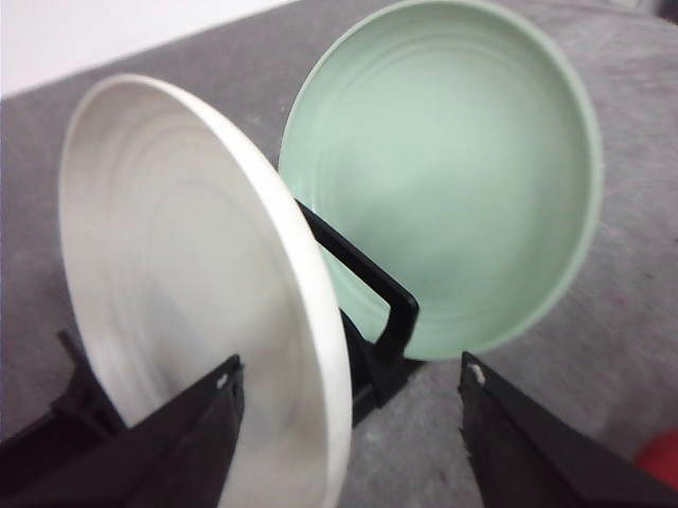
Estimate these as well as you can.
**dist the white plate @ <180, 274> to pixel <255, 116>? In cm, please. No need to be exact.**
27 cm

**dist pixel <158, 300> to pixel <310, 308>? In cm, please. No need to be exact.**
15 cm

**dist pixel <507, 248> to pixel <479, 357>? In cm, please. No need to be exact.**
9 cm

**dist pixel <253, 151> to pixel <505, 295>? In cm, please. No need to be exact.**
17 cm

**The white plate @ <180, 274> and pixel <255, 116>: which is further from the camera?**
Pixel <255, 116>

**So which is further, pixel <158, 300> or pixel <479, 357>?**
Pixel <479, 357>

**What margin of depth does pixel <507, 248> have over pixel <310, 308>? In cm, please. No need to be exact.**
14 cm

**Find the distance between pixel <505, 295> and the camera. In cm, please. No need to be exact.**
26 cm

